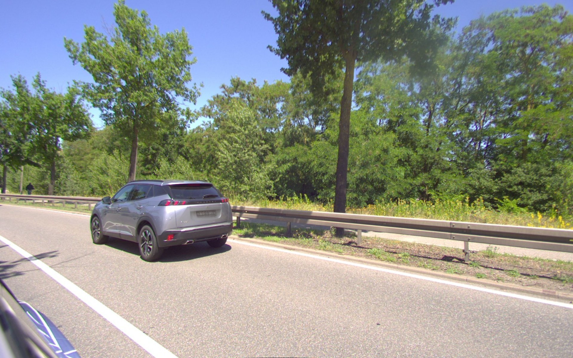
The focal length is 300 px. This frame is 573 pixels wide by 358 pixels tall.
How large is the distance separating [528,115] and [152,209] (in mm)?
16990

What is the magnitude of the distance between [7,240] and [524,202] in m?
19.0

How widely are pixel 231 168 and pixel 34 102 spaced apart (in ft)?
47.2

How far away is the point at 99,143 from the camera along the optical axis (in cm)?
4016

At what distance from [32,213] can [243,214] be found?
16.9m

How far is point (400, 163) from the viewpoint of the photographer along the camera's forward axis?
17509 mm

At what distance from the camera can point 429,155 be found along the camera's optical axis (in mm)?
17710

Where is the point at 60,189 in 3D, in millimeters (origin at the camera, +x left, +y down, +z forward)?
(27248, 1376, 36648)

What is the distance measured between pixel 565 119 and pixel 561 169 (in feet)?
7.32

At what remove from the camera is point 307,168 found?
21.4 m

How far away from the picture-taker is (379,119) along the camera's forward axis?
18024mm

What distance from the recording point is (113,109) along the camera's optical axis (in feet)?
47.9

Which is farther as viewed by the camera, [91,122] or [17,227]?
[91,122]

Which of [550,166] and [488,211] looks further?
[550,166]

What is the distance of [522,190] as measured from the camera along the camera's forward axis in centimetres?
1375

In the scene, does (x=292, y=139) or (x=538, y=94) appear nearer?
(x=538, y=94)

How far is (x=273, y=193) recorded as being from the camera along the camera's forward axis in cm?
2437

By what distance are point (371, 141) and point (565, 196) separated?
868cm

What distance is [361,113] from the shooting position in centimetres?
1859

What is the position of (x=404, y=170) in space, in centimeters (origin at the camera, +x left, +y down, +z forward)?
(-711, -42, 1731)

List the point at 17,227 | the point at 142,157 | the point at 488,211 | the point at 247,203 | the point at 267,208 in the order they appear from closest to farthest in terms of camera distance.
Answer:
the point at 247,203
the point at 267,208
the point at 17,227
the point at 488,211
the point at 142,157

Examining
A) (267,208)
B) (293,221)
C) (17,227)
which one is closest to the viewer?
(267,208)

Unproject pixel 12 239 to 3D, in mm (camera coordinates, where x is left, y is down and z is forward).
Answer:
(7252, 1609, 8025)
